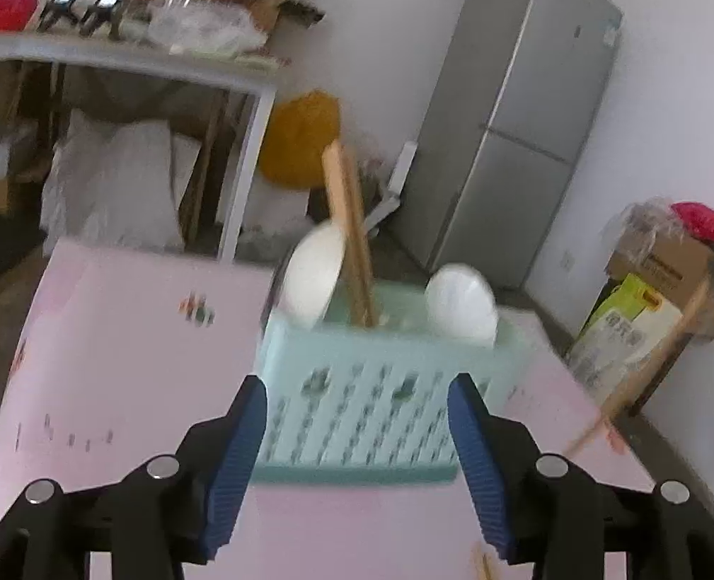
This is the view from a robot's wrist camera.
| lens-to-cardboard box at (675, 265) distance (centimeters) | 118 |
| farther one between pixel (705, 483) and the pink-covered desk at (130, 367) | pixel (705, 483) |
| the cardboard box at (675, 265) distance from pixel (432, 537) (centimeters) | 138 |
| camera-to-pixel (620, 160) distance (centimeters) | 172 |
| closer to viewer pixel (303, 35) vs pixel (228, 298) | pixel (228, 298) |
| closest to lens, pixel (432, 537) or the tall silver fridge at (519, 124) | pixel (432, 537) |
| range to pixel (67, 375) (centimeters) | 30 |
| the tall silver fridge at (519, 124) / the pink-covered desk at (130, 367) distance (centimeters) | 184 |
